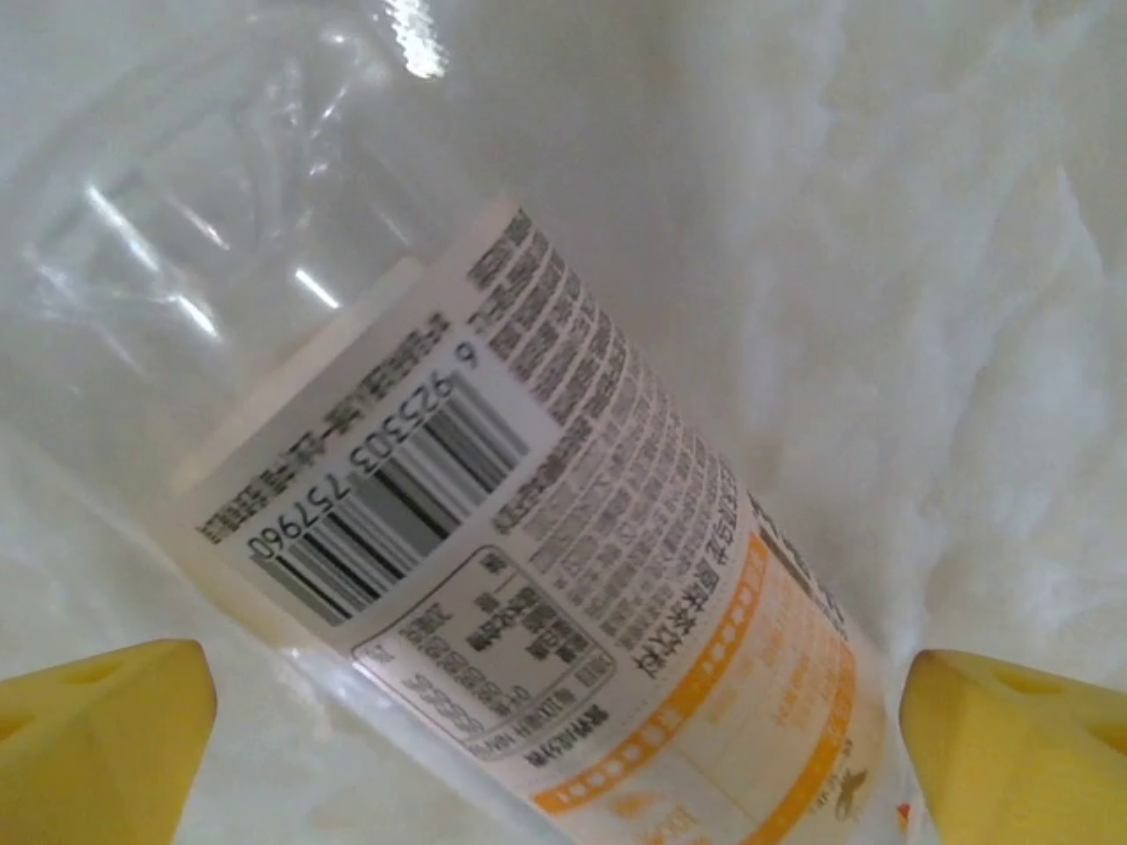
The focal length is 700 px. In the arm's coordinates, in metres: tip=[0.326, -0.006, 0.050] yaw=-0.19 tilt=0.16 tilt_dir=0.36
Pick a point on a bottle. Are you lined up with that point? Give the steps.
Bottle: at (620, 678)
Where the gripper would land: (557, 681)
Gap right in the image ≈ 0.003 m
Gap up in the image ≈ 0.017 m
Image right, in the arm's axes = (cos(yaw), sin(yaw)) = (cos(-0.19), sin(-0.19)) = (0.982, -0.189)
Image up, in the arm's axes = (-sin(yaw), cos(yaw)) = (0.189, 0.982)
Move = gap right · image right + gap up · image up = 0.003 · (0.982, -0.189) + 0.017 · (0.189, 0.982) = (0.006, 0.016) m
Goal = tip + move = (0.326, -0.006) + (0.006, 0.016) = (0.332, 0.010) m
Length of the move = √(0.006² + 0.016²) = 0.017 m
Lined up (within 0.02 m)? 0.017 < 0.02, so yes
